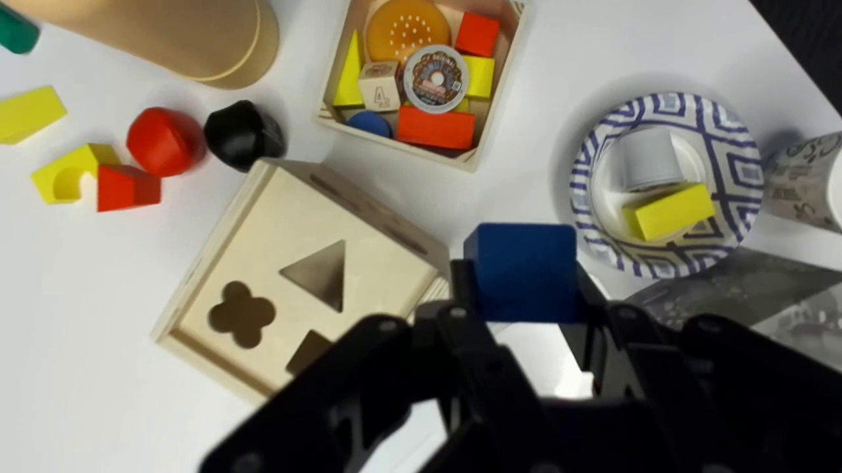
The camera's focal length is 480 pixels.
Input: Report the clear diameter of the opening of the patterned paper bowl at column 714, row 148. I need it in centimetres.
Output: roughly 13.7 cm
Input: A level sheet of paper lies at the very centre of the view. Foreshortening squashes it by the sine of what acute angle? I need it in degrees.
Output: roughly 82 deg
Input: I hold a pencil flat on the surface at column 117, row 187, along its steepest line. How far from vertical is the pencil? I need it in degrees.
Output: roughly 83 deg
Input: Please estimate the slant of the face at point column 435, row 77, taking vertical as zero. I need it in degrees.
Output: roughly 69 deg
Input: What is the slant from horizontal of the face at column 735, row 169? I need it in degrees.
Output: roughly 51 deg
